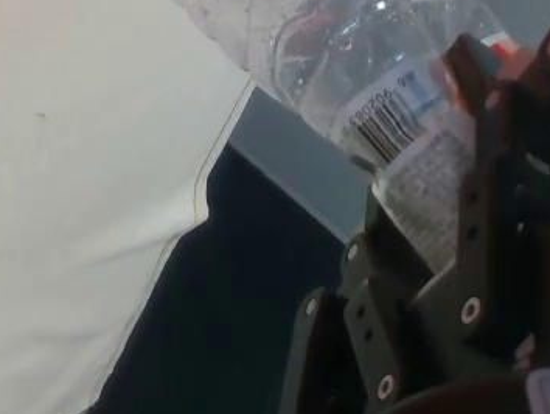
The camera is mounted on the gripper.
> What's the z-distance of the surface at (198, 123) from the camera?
76.1 cm
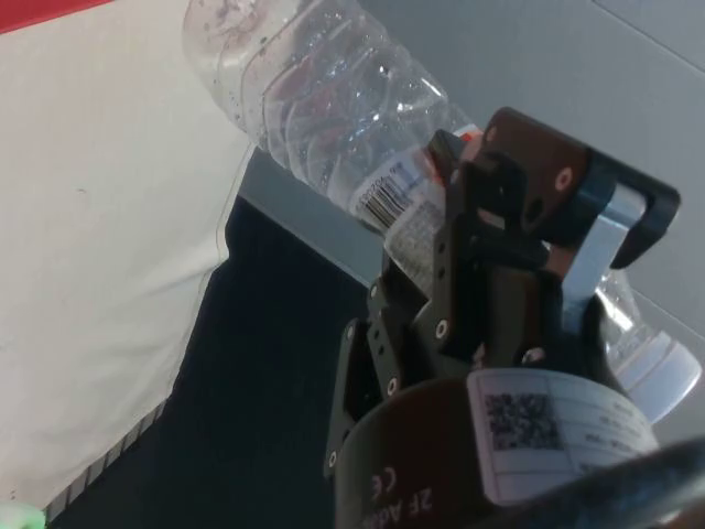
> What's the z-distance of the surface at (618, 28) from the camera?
103.0 cm
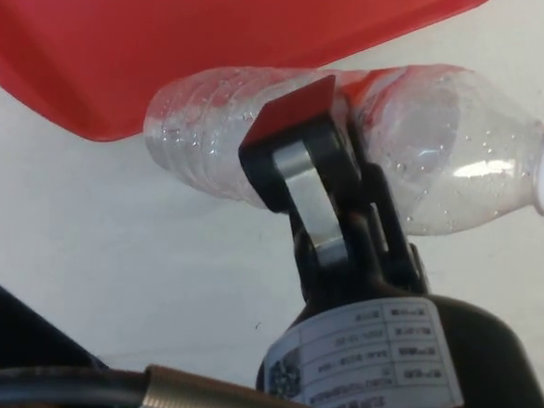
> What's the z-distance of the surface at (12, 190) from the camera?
54.6 cm
